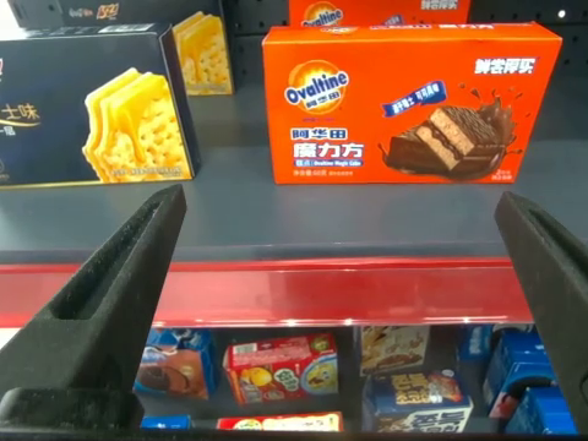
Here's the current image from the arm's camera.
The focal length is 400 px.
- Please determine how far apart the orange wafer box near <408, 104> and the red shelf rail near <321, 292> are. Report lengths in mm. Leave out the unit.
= 131
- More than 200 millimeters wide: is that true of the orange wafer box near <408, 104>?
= Nope
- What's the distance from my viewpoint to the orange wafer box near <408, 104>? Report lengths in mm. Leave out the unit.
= 255
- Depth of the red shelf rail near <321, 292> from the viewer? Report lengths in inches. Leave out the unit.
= 9.4
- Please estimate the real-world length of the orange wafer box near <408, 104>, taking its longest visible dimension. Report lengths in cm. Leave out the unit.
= 17.2
